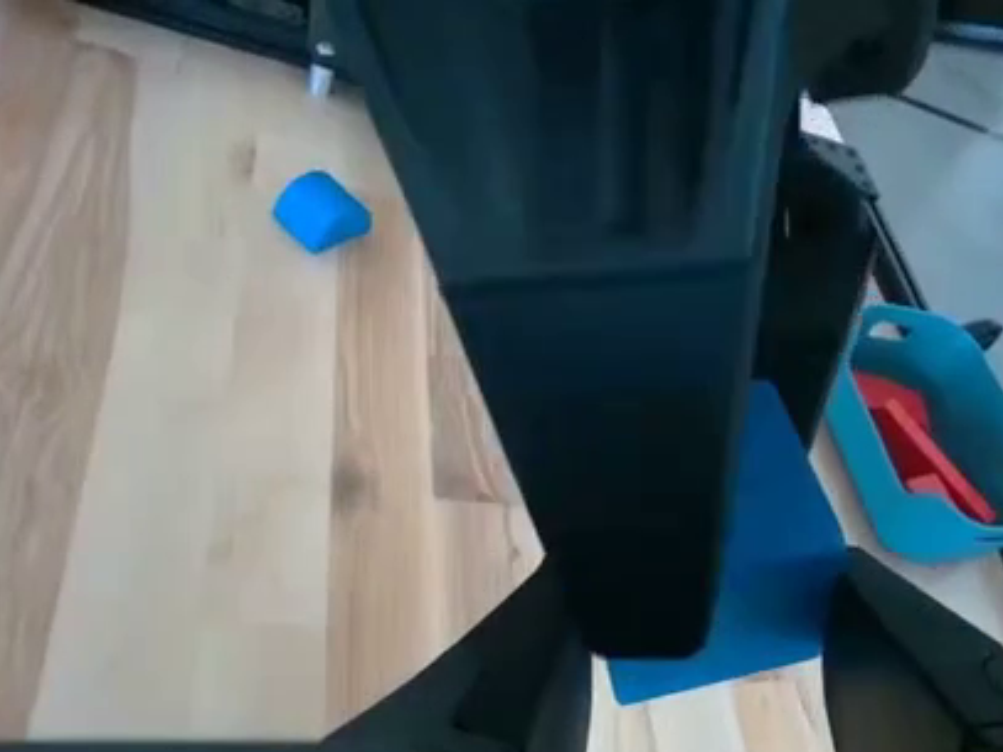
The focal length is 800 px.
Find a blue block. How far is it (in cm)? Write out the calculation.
Location: (319, 210)
Endpoints: (290, 183), (345, 238)
Size in pixels = sqrt((345 - 290)^2 + (238 - 183)^2) = 78 px
Physical size ≈ 3.7 cm
Distance from the camera = focal length * physical size / size in pixels = 800 * 3.7 / 78 = 37.9 cm
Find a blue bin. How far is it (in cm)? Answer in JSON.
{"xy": [932, 358], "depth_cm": 55.1}
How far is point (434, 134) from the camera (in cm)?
5.6
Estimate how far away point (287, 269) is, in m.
0.39
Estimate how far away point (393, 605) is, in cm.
31.6
